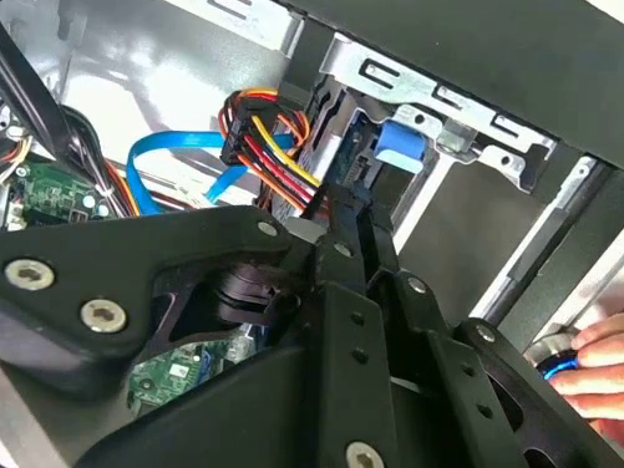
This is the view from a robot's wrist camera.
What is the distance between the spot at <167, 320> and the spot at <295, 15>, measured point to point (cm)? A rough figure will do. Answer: Approximately 10 cm.
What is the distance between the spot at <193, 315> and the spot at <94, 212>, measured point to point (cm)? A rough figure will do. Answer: Approximately 25 cm.
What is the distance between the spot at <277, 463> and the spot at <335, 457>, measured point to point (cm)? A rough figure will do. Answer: Approximately 1 cm.
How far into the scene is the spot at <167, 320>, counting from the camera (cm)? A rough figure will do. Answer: Approximately 10 cm.
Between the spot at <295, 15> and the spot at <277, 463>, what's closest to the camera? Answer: The spot at <277, 463>.
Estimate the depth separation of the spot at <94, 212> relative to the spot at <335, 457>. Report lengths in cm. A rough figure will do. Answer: Approximately 26 cm.
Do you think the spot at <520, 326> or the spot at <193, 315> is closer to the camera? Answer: The spot at <193, 315>.
